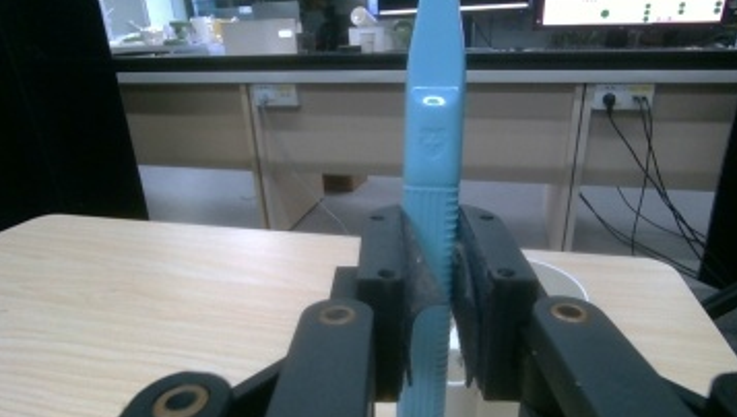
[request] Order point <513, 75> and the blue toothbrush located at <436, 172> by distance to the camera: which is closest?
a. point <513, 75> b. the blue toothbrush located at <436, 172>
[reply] b. the blue toothbrush located at <436, 172>
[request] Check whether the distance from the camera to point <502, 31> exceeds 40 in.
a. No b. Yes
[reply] b. Yes
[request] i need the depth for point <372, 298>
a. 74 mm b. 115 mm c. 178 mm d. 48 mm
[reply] a. 74 mm
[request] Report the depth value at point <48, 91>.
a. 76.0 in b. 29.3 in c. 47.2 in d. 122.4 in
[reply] c. 47.2 in
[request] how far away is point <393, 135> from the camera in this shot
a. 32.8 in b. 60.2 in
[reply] b. 60.2 in
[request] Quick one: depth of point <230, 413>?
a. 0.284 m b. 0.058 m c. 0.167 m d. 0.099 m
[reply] b. 0.058 m
